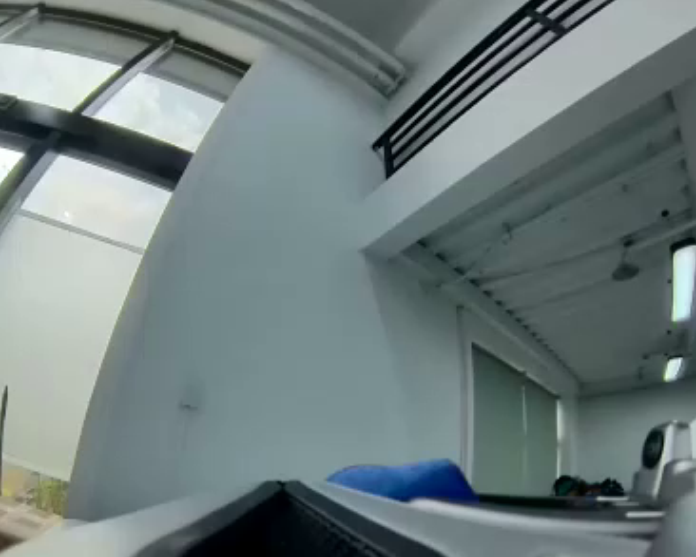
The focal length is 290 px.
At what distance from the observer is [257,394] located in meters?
1.054

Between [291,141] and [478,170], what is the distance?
3.793 ft

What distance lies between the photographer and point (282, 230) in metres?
1.488

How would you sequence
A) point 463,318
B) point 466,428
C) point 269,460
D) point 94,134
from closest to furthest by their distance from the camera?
point 269,460, point 94,134, point 466,428, point 463,318

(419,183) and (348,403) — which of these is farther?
(419,183)

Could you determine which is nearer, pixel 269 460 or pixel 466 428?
pixel 269 460

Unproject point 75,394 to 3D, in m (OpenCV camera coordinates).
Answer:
(-1.134, 0.451, 0.795)

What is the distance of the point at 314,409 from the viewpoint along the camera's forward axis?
1.188 meters

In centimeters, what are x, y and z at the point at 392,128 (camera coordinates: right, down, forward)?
(38.8, -120.8, 232.4)

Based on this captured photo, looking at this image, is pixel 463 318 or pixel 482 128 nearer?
pixel 482 128

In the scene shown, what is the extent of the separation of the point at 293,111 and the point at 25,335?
2200 millimetres

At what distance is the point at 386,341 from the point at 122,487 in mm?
1452

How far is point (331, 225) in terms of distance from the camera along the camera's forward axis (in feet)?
5.701

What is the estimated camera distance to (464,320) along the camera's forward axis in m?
2.291

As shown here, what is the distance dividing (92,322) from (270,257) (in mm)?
914

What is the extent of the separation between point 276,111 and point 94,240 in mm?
1484

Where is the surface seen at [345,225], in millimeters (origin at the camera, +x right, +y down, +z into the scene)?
(-13, -328, 1815)

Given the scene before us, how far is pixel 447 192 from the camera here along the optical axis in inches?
57.54

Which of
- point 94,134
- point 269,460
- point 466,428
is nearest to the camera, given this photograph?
point 269,460

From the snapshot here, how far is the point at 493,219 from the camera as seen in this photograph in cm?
184.4

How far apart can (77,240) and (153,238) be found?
0.532m

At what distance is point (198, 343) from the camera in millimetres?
991

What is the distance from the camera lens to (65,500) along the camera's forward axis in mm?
447
